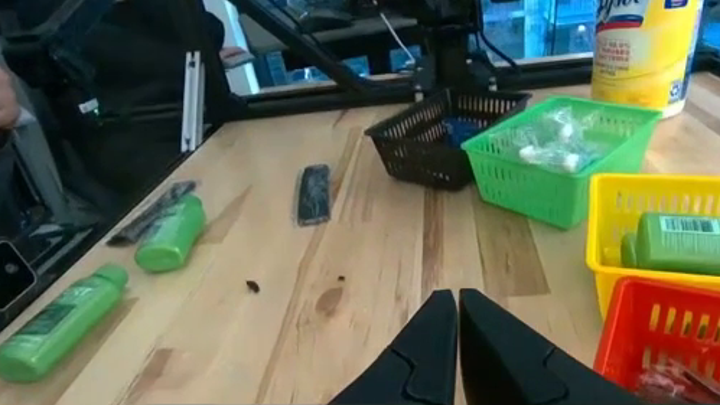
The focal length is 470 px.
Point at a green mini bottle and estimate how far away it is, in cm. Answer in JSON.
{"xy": [25, 359], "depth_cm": 28.8}
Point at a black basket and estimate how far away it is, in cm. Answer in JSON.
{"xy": [423, 160], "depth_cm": 44.5}
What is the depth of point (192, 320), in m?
0.334
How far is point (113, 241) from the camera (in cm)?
44.2
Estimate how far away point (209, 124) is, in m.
0.721
